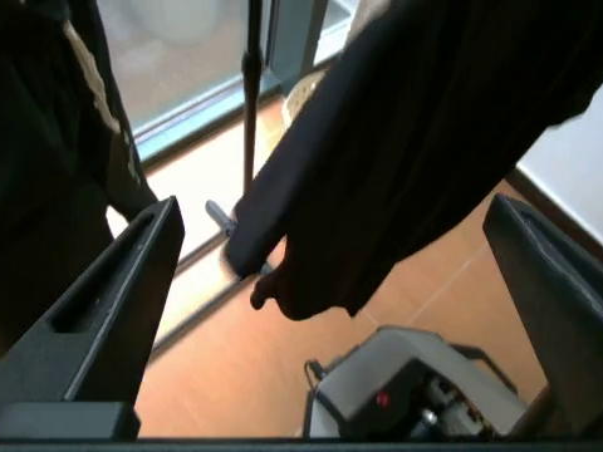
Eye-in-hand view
(1) In this picture, how far from the camera is point [383, 313] in m? Answer in JSON.
Solution: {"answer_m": 1.32}
(2) I'd like the distance from the camera to point [173, 92]. [m] Answer in JSON.
Solution: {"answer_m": 1.44}
(3) Figure out whether point [261, 118] or point [62, 166] is nearer the camera. Answer in JSON.
Solution: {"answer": "point [62, 166]"}
